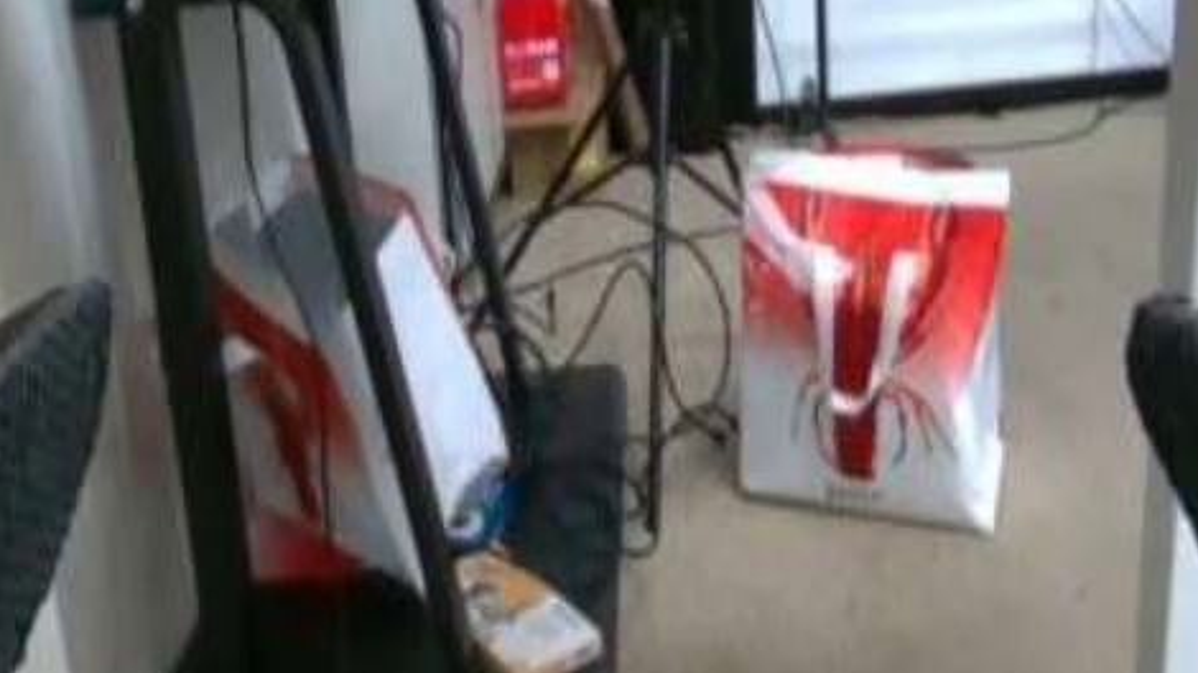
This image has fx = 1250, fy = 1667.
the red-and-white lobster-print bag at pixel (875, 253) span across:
275 millimeters.
